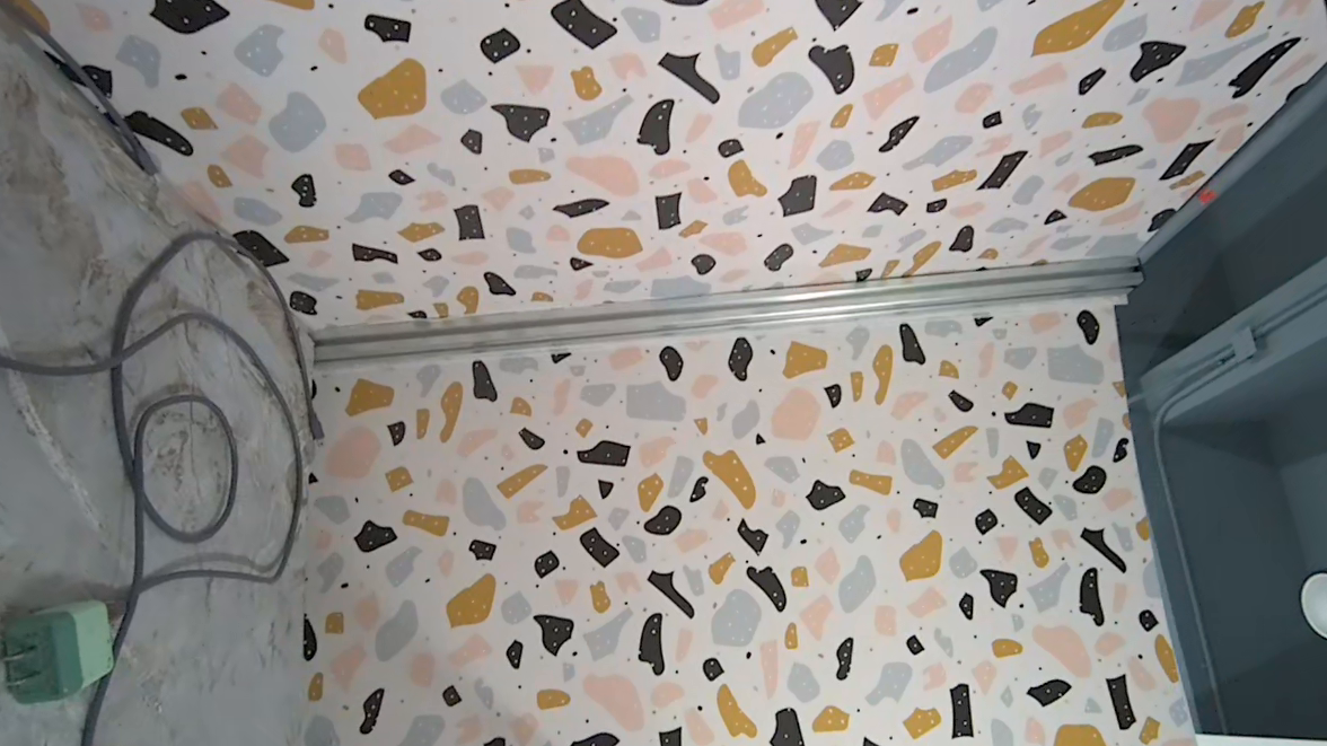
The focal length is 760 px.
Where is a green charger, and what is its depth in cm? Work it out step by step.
Location: (59, 644)
Opposite edges: (49, 610), (66, 697)
Apparent span = sqrt((66 - 49)^2 + (697 - 610)^2) = 89 px
Actual span: about 4.3 cm
Depth = focal length * actual span / apparent span = 760 * 4.3 / 89 = 36.7 cm
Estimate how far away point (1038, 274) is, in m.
0.90
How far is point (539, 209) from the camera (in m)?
0.69
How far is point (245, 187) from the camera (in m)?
0.61
